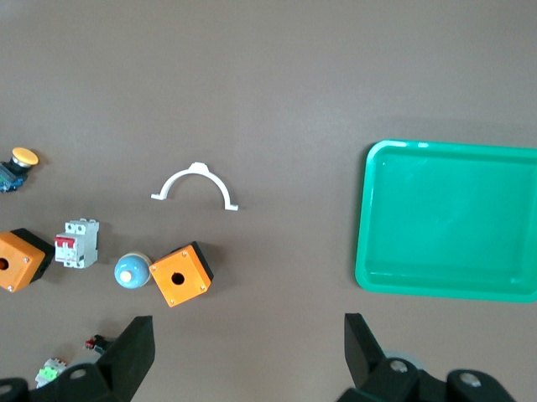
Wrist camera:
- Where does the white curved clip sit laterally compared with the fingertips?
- left by 11 cm
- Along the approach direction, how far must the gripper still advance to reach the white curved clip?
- about 40 cm
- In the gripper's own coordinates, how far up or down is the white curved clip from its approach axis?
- up by 7 cm
